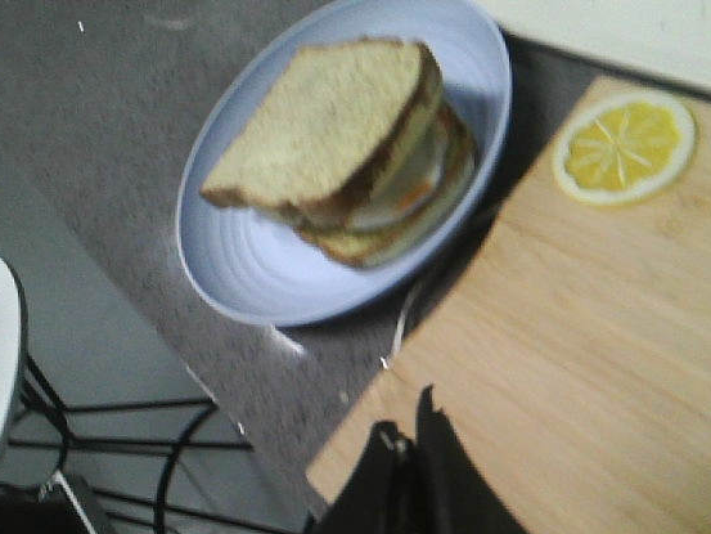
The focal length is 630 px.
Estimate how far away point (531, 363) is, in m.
0.262
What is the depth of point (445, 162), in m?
0.304
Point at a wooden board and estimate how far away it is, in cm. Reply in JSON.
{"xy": [617, 359], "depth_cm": 24.5}
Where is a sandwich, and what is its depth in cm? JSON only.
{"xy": [355, 153], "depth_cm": 28.7}
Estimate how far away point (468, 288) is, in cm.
29.0
